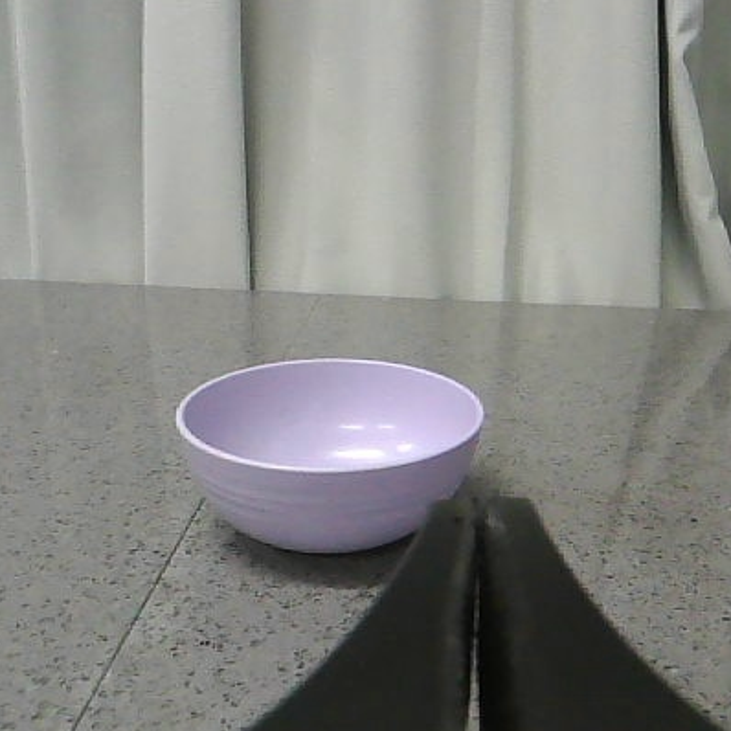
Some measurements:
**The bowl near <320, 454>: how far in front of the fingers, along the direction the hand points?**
0.301 metres

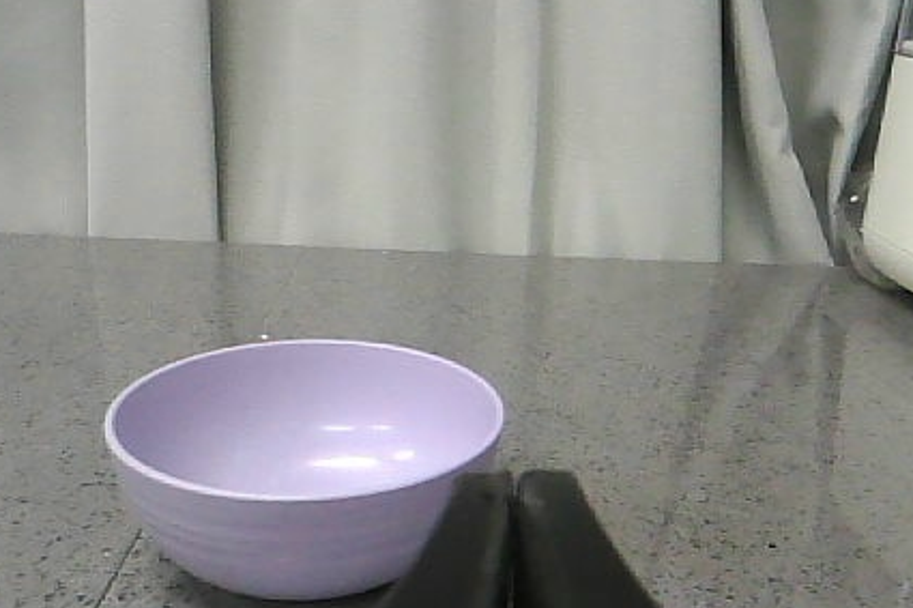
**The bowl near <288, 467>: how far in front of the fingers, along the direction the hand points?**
0.258 metres

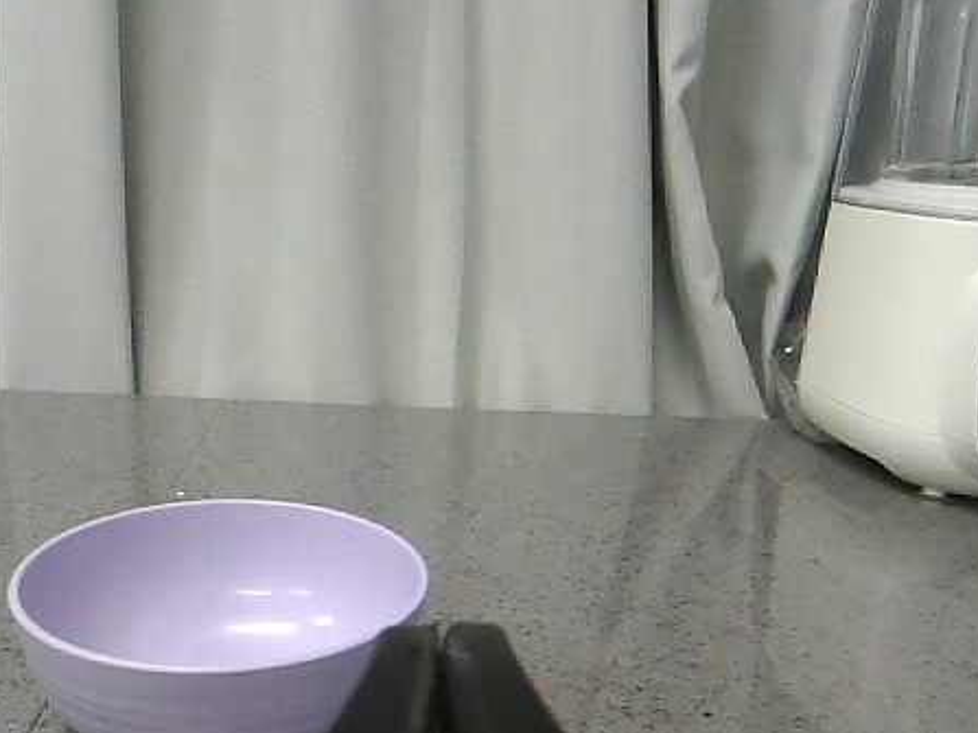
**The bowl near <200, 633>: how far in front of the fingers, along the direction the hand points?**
0.247 metres

